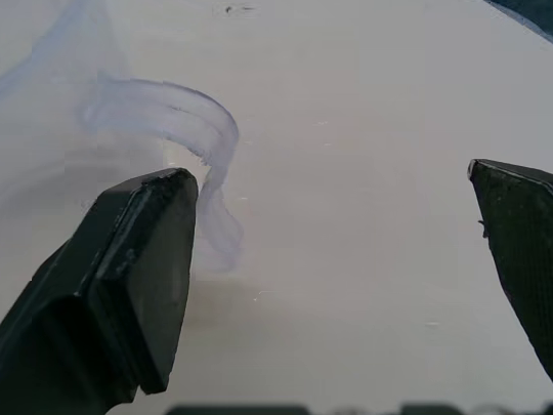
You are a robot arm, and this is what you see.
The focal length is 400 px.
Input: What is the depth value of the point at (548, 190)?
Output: The point at (548, 190) sits about 6.8 centimetres away.
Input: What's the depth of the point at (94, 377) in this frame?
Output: Estimated at 6.2 centimetres.
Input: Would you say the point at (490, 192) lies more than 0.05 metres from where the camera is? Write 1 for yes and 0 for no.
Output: 1
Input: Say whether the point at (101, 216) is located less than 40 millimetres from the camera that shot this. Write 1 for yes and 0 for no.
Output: 0
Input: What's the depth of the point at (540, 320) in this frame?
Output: Looks like 6.9 centimetres.
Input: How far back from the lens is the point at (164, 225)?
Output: 7.3 centimetres or so.
